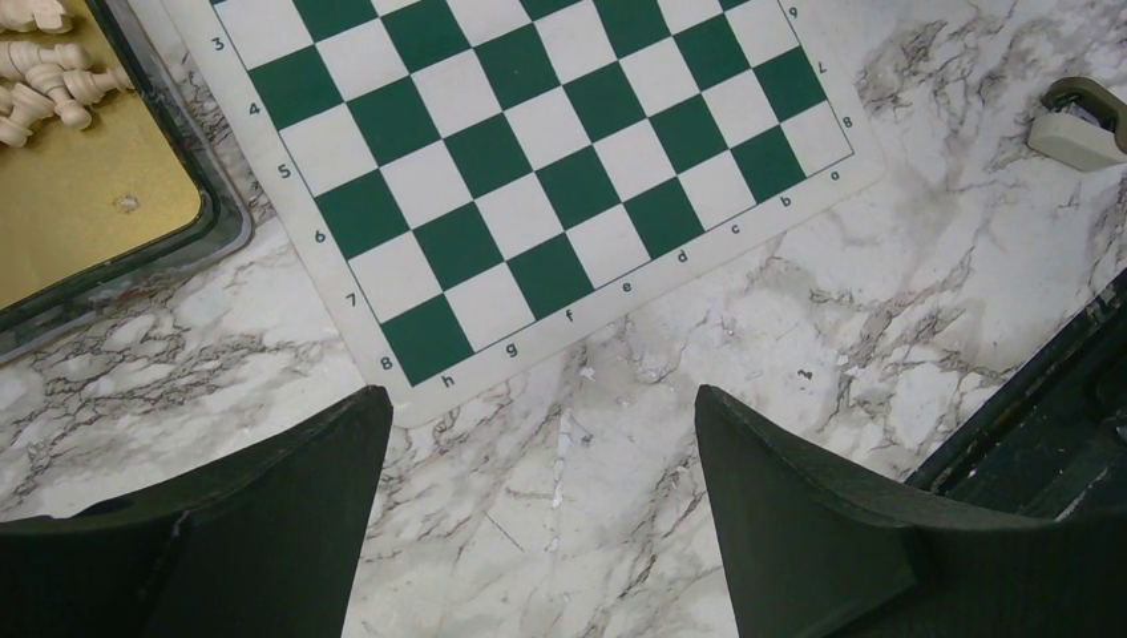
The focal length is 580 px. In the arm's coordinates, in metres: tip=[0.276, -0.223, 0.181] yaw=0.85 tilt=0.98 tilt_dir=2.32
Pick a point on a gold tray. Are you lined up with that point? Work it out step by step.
Gold tray: at (100, 193)
Spot straight below the gripper: (504, 390)
Error right in the picture ≈ -0.201 m
Error up in the picture ≈ 0.097 m
Picture right, in the arm's axes = (cos(yaw), sin(yaw)) = (cos(0.85), sin(0.85)) = (0.660, 0.751)
Picture up, in the arm's axes = (-sin(yaw), cos(yaw)) = (-0.751, 0.660)
Move = error right × picture right + error up × picture up = -0.201 × (0.660, 0.751) + 0.097 × (-0.751, 0.660) = (-0.206, -0.087) m
Goal = tip + move = (0.276, -0.223) + (-0.206, -0.087) = (0.070, -0.310) m
Length of the move = √((-0.206)² + (-0.087)²) = 0.224 m
Lined up (within 0.02 m)? 0.224 ≥ 0.02, so no
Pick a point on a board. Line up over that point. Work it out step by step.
Board: at (526, 156)
Spot straight below the gripper: (504, 390)
Error right in the picture ≈ 0.009 m
Error up in the picture ≈ 0.129 m
Picture right, in the arm's axes = (cos(yaw), sin(yaw)) = (cos(0.85), sin(0.85)) = (0.660, 0.751)
Picture up, in the arm's axes = (-sin(yaw), cos(yaw)) = (-0.751, 0.660)
Move = error right × picture right + error up × picture up = 0.009 × (0.660, 0.751) + 0.129 × (-0.751, 0.660) = (-0.091, 0.092) m
Goal = tip + move = (0.276, -0.223) + (-0.091, 0.092) = (0.185, -0.131) m
Length of the move = √((-0.091)² + 0.092²) = 0.129 m
Lined up before the move (within 0.02 m)? 0.129 ≥ 0.02, so no
